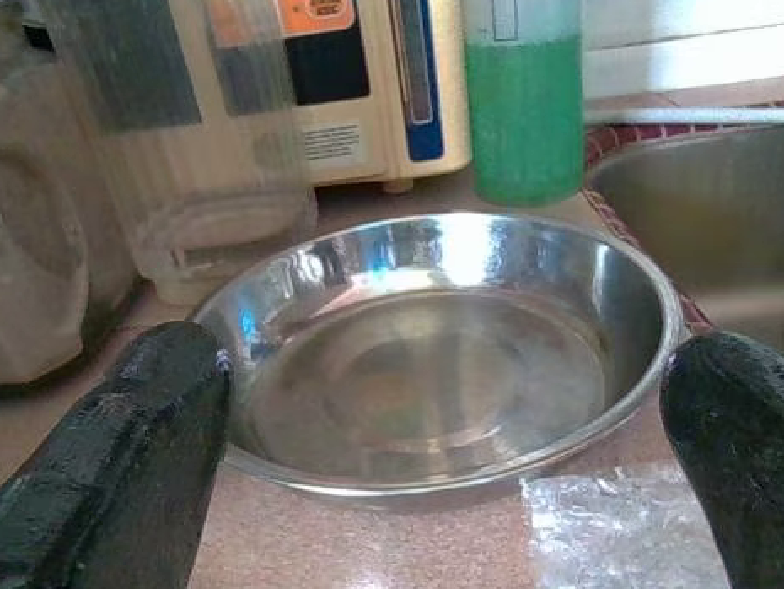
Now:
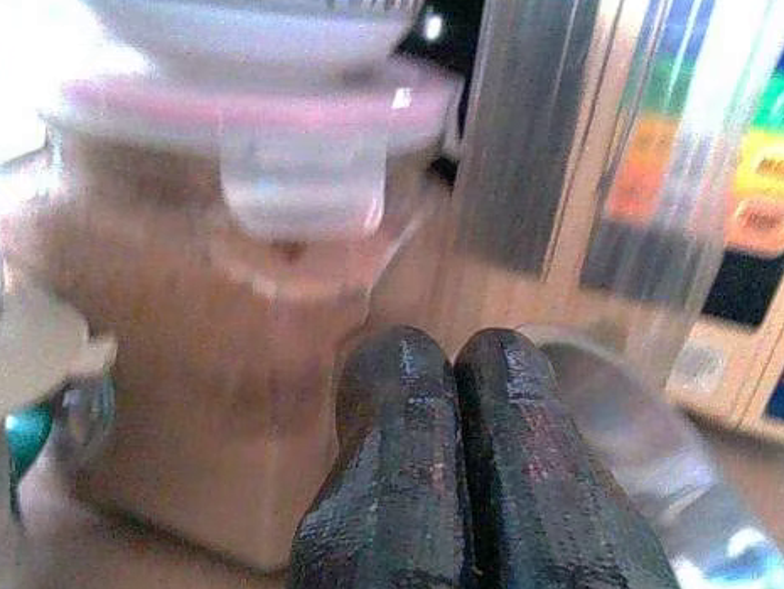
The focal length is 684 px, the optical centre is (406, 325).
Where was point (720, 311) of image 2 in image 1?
[335, 89]
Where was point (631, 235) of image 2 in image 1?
[243, 58]
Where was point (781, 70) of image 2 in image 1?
out of view
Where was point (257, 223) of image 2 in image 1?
out of view
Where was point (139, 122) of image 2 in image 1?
out of view
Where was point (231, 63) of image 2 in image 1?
out of view
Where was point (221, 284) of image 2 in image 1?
out of view
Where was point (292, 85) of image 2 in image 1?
out of view
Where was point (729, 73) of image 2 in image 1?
out of view
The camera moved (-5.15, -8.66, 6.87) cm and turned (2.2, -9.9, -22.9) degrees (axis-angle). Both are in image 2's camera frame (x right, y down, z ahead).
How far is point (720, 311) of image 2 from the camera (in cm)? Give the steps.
Match in image 1: (335, 89)
Lens distortion: small
Without the rotation = (335, 89) rotated by (-2.2, 9.9, 22.9) degrees = (543, 130)
Parallax in y = 130 - 311 = -181 px
Pixels from centre = 130 - 325 = -195 px
Depth = (focal length × move down - pixels from centre × move ahead) / parallax = (684 × (-8.66) - (-195) × 6.87) / (-181) = (-5923.44 - (-1339.65)) / (-181) = -4583.79 / (-181) = 25.3 cm
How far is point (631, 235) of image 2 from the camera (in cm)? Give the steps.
Match in image 1: (243, 58)
Lens distortion: small
Without the rotation = (243, 58) rotated by (-2.2, 9.9, 22.9) degrees = (470, 72)
Parallax in y = 72 - 235 = -163 px
Pixels from centre = 72 - 325 = -253 px
Depth = (focal length × move down - pixels from centre × move ahead) / parallax = (684 × (-8.66) - (-253) × 6.87) / (-163) = (-5923.44 - (-1738.11)) / (-163) = -4185.33 / (-163) = 25.7 cm
